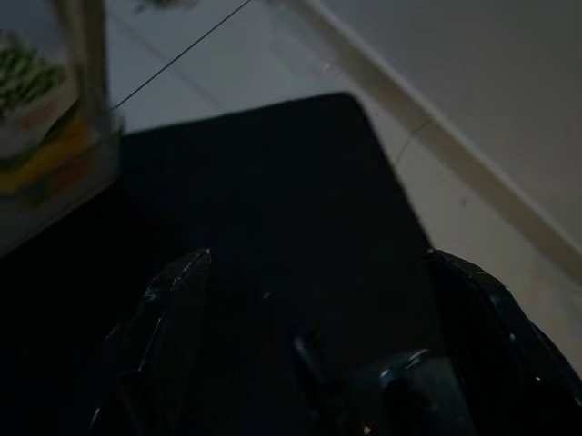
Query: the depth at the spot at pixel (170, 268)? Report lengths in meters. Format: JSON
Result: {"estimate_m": 0.101}
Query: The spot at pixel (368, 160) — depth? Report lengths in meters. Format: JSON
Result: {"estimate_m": 0.955}
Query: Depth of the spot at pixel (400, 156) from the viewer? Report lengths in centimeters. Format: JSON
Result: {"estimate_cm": 101.1}
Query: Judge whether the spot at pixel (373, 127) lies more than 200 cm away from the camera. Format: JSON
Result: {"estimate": false}
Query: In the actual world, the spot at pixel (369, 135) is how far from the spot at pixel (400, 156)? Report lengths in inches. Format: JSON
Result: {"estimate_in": 4.3}
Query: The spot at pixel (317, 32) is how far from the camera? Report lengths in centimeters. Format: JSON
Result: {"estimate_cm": 95.2}
